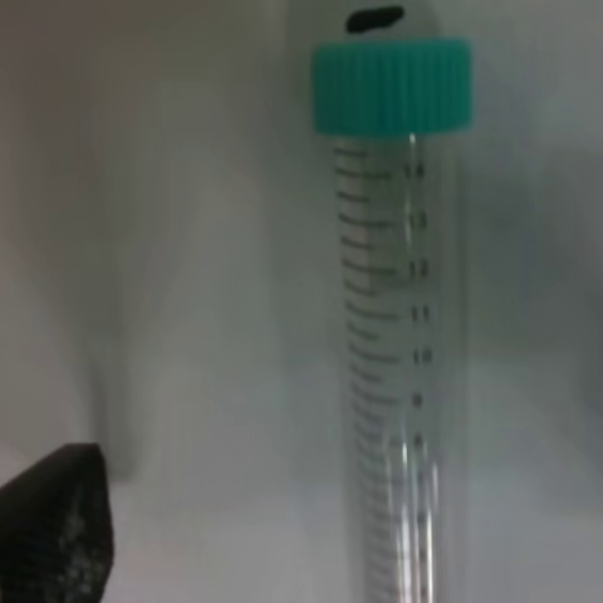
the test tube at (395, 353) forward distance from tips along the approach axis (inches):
0.6
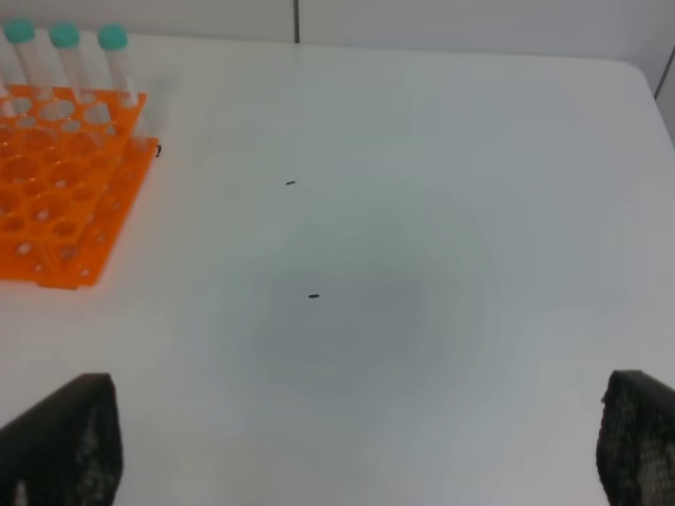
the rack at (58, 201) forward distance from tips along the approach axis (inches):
13.3
